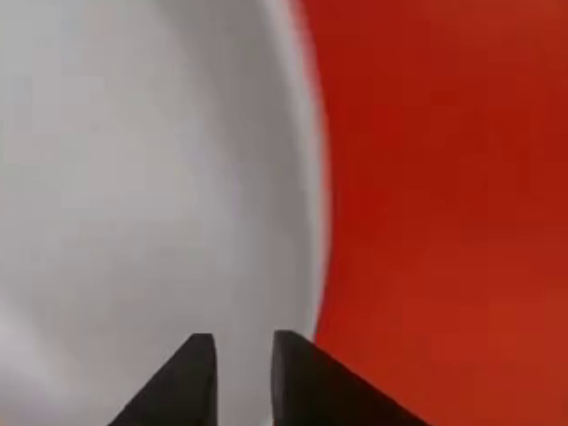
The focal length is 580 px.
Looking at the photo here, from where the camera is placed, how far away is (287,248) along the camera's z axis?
15.0cm

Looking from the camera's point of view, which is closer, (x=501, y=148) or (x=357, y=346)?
(x=501, y=148)

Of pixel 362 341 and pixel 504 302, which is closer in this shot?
pixel 504 302

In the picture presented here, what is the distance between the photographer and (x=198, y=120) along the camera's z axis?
0.15m

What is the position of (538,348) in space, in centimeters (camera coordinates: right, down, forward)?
(5.6, 3.0, 13.7)

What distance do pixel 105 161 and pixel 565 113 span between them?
0.393 feet

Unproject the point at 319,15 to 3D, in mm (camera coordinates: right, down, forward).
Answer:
(7, -43, 132)

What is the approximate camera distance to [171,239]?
0.17 meters

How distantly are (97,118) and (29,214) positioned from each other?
5.9 cm

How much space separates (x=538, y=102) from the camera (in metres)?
0.12

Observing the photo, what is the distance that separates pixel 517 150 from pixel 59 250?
0.15 metres

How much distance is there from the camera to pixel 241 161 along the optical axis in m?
0.15

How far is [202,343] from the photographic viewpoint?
97 mm

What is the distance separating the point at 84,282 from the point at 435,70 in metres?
0.14

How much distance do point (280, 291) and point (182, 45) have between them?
0.07 m

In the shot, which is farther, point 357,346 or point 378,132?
point 357,346

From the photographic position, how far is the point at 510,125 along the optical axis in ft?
0.40

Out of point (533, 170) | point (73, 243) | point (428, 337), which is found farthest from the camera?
point (73, 243)

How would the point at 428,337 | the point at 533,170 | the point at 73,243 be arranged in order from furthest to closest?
the point at 73,243
the point at 428,337
the point at 533,170

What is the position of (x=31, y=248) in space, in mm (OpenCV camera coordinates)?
(-97, 13, 210)

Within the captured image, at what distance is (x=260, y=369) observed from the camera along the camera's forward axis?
0.16 meters

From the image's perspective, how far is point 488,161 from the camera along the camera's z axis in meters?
0.13
